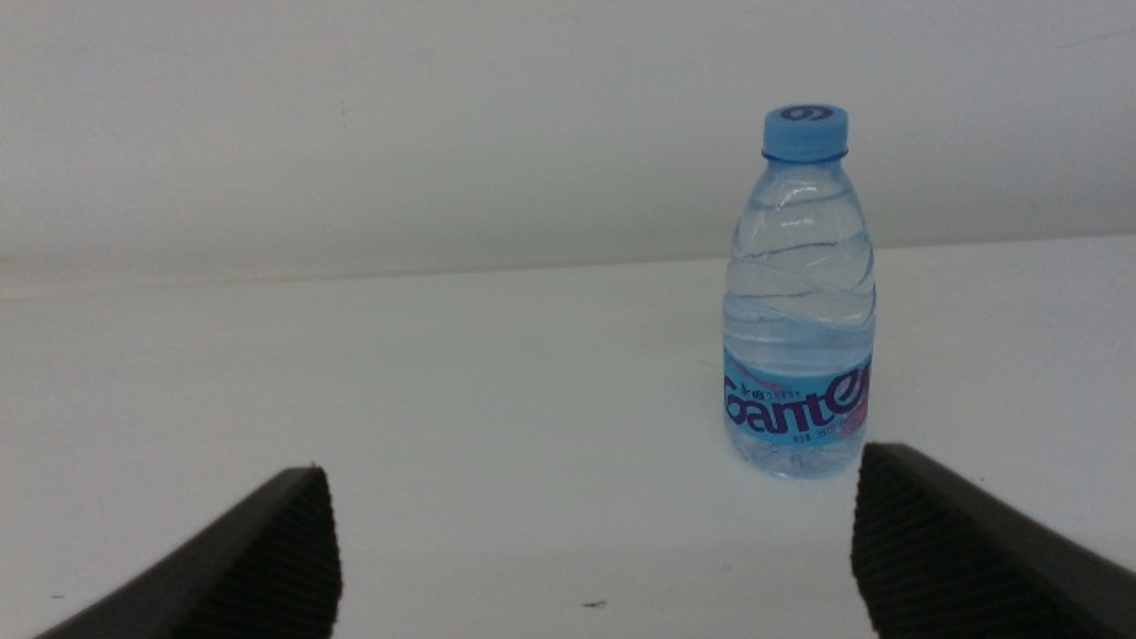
### Photographed from the same distance, which would take up fewer pixels in the image, the blue cap near x=806, y=126 or the bottle near x=799, y=304?
the blue cap

### Would someone be mistaken to describe the bottle near x=799, y=304 as smaller than the blue cap near x=806, y=126?
yes

### After mirroring the image left-to-right, is the blue cap near x=806, y=126 on the left or right side?
left

